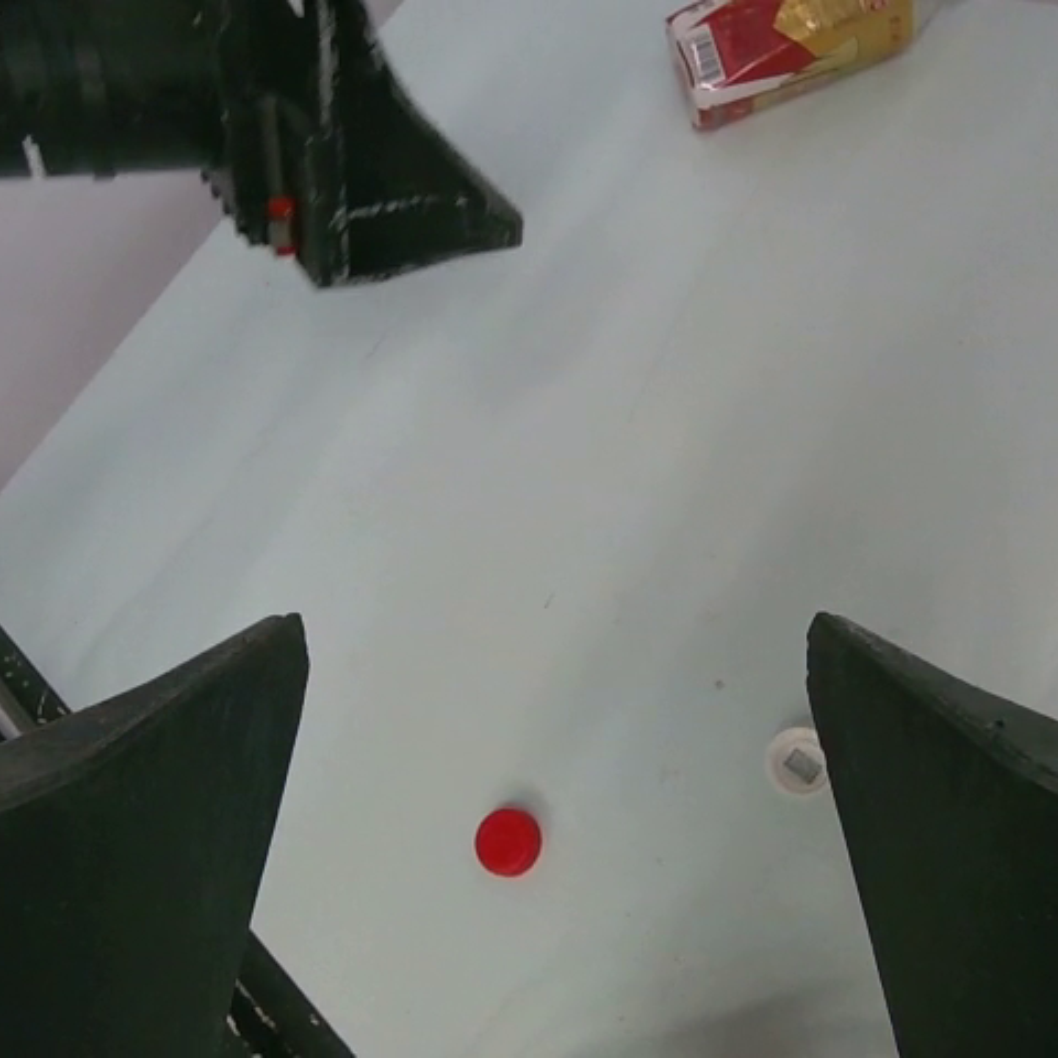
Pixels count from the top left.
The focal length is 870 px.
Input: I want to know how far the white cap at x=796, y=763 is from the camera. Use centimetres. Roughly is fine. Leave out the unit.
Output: 40
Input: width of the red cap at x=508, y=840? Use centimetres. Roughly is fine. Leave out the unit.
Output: 3
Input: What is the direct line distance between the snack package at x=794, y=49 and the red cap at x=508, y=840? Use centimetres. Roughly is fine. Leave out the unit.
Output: 47
